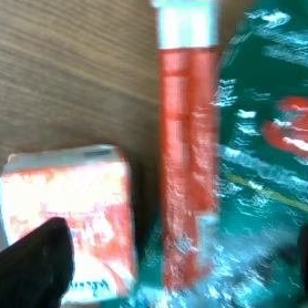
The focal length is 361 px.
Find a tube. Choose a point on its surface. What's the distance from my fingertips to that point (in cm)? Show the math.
Where the fingertips would meet: at (188, 236), depth: about 9.5 cm
Tube: at (185, 109), depth: about 16.4 cm
Forward = object depth - fingertip depth = 16.4 - 9.5 = 6.9 cm
Right of the fingertips: about -0.2 cm
Down from the fingertips: about -3.4 cm
Total distance = sqrt(forward^2 + right^2 + down^2) = sqrt(6.9^2 + (-0.2)^2 + (-3.4)^2) = 7.7 cm
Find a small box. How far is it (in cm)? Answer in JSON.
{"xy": [63, 202], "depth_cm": 15.6}
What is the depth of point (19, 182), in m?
0.150
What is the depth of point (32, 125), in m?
0.170
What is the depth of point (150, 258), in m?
0.194
